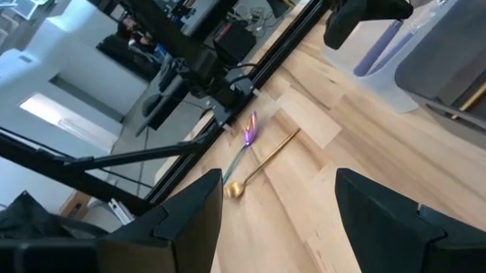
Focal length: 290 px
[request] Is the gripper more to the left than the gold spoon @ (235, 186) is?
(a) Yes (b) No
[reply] b
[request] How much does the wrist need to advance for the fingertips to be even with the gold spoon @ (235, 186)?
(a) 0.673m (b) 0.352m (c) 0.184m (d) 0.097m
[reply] b
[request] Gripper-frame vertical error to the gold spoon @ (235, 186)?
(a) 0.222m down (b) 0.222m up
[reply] a
